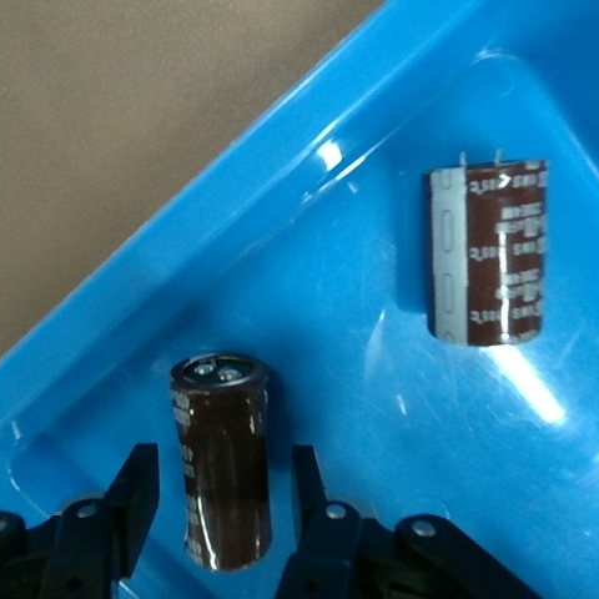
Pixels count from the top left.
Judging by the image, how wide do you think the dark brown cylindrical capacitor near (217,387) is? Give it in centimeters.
Roughly 2.4 cm.
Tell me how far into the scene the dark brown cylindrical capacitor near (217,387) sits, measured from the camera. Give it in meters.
Roughly 0.132 m.
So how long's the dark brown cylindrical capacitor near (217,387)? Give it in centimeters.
Roughly 6.5 cm.
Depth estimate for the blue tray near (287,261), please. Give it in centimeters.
Roughly 14.7 cm.
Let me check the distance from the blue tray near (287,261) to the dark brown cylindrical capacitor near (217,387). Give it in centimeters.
Roughly 4.3 cm.
